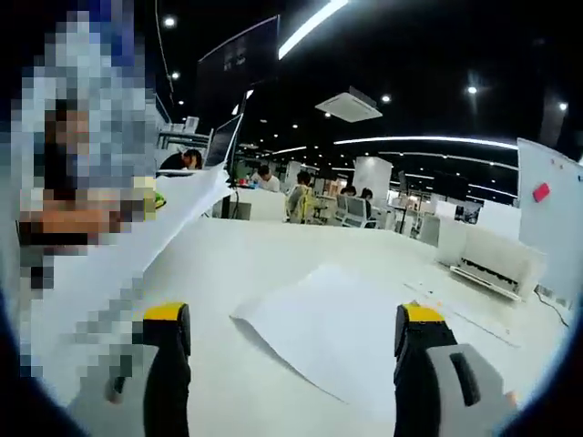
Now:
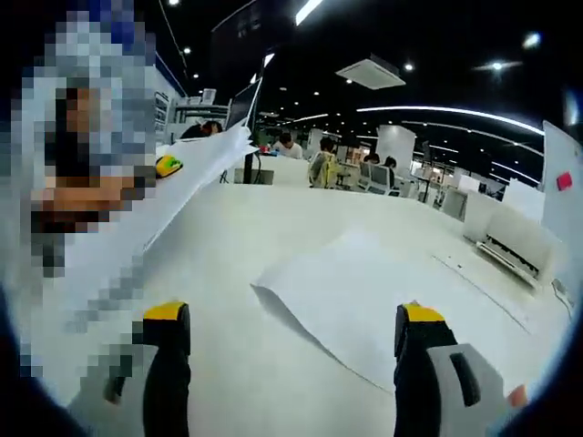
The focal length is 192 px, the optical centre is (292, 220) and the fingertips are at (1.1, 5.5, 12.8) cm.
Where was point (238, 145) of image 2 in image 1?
[217, 185]
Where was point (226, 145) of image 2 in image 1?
[207, 184]
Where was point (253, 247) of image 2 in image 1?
[232, 281]
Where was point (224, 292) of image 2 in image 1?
[205, 322]
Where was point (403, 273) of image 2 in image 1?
[373, 303]
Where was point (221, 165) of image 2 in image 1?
[204, 204]
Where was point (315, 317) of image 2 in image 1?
[291, 346]
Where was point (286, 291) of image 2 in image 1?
[264, 324]
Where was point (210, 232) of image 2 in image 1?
[192, 266]
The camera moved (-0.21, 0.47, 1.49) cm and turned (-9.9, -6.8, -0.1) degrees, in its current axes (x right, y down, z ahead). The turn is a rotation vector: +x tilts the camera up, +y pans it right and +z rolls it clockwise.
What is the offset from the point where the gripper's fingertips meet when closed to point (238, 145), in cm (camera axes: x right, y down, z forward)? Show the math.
Same point in image 1: (217, 185)
Lens distortion: small
With the camera's turn undone = (217, 185) rotated by (9.9, 6.8, 0.1) degrees = (240, 151)
Parallax in y = 151 - 145 = 6 px, too small to triangulate
Estimated depth ≈ 18.3 cm
Right of the camera ≈ -5.6 cm
Down from the camera ≈ -7.9 cm
From the fingertips = (right, down, depth) - fingertips = (-5.6, -7.9, 18.3) - (1.1, 5.5, 12.8) = (-6.7, -13.4, 5.5) cm
Between the fingers? no
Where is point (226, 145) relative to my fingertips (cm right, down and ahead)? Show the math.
Same point in image 1: (207, 184)
Lens distortion: small
With the camera's turn undone = (207, 184) rotated by (9.9, 6.8, 0.1) degrees = (230, 150)
Parallax in y = 150 - 145 = 5 px, too small to triangulate
Estimated depth ≈ 18.5 cm
Right of the camera ≈ -7.0 cm
Down from the camera ≈ -8.1 cm
From the fingertips = (right, down, depth) - fingertips = (-7.0, -8.1, 18.5) - (1.1, 5.5, 12.8) = (-8.1, -13.6, 5.7) cm
Between the fingers? no
